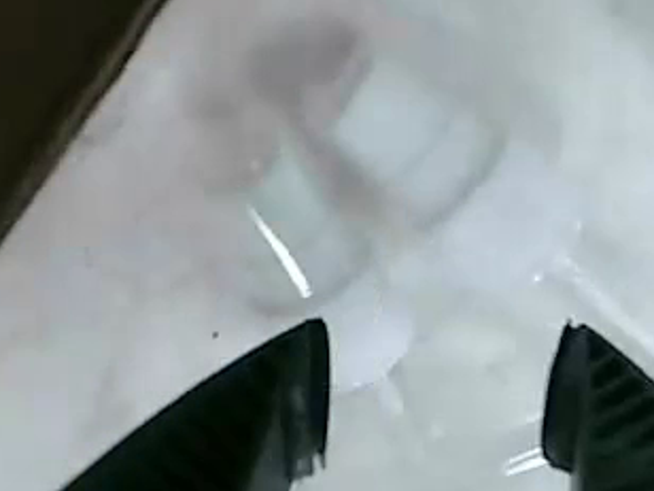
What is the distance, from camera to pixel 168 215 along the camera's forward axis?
6.38 inches

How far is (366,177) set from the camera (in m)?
0.16

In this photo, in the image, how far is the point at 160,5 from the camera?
0.15m

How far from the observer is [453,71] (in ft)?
0.50

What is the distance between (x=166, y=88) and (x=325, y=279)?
0.04 metres

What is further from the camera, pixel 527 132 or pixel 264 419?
pixel 527 132

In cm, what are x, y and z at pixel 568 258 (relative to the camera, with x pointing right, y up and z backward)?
(4.2, -0.2, -16.3)

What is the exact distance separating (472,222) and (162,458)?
2.91 inches

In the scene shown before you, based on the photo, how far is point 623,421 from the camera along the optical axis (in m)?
0.11

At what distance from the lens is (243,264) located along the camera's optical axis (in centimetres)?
16.5

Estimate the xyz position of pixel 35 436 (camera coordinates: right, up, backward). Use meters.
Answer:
(-0.053, -0.035, -0.178)

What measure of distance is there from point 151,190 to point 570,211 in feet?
0.23

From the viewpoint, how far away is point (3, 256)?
6.51 inches

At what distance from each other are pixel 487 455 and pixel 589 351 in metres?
0.06

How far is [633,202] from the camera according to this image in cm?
15.9

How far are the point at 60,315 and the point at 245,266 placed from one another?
0.03m

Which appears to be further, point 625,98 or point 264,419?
point 625,98

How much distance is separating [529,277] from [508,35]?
0.04m

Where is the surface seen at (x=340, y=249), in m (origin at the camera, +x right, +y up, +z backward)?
(0.002, -0.001, -0.163)

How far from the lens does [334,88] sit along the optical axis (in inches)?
6.04

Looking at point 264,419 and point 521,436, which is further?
point 521,436
